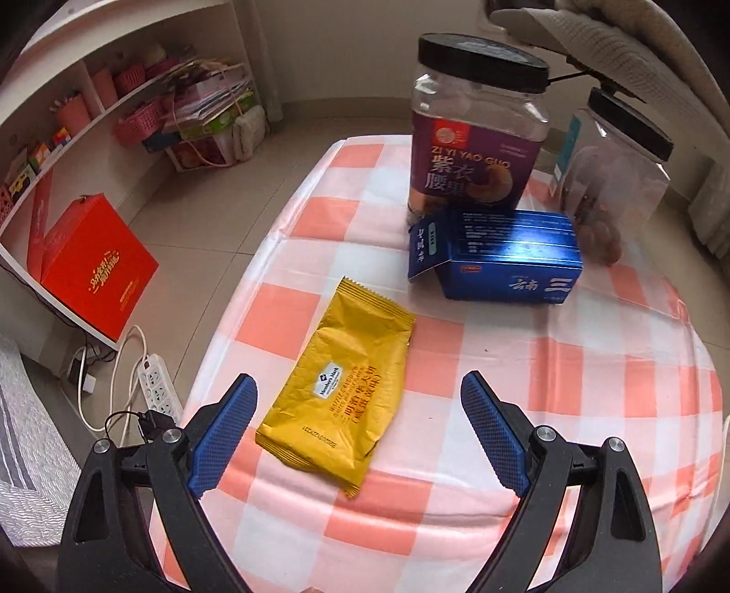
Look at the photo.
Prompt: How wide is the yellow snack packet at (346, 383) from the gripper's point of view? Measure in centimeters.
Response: 7.0 cm

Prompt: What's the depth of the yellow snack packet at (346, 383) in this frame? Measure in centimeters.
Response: 17.6 cm

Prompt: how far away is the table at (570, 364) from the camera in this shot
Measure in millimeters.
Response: 168 mm

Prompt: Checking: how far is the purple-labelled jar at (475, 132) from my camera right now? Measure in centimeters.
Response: 14.4 cm

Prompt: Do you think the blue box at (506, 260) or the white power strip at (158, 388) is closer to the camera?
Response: the blue box

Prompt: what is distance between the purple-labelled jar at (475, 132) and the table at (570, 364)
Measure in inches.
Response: 7.1 in

